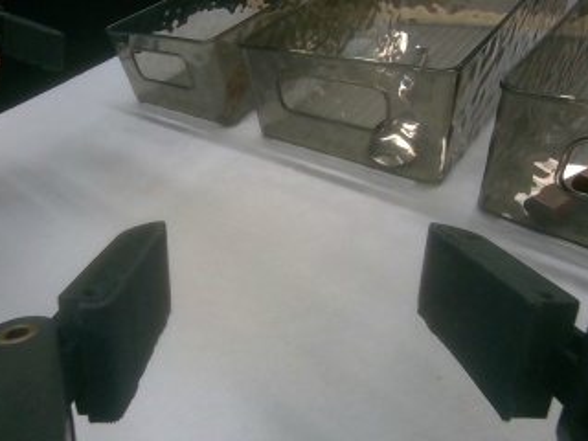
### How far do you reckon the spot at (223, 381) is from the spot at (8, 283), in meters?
0.170 m.

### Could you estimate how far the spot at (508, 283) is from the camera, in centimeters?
7.5 cm.

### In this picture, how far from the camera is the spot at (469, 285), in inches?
3.3 in.

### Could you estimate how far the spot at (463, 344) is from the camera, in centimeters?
8.7 cm.

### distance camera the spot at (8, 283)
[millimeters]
246 mm.

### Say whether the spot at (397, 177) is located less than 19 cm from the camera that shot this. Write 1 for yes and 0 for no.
0

